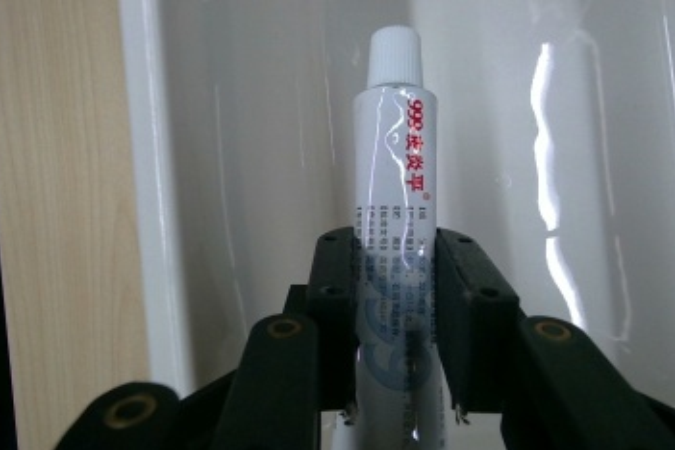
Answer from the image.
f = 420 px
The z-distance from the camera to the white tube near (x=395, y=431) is 4 in.
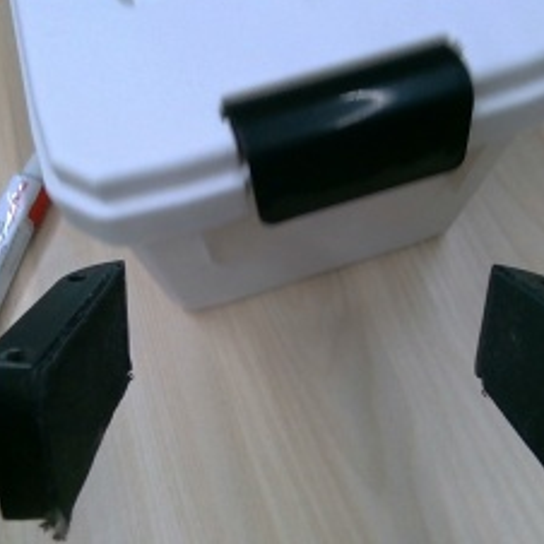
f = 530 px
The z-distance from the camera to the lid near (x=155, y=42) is 6 in.
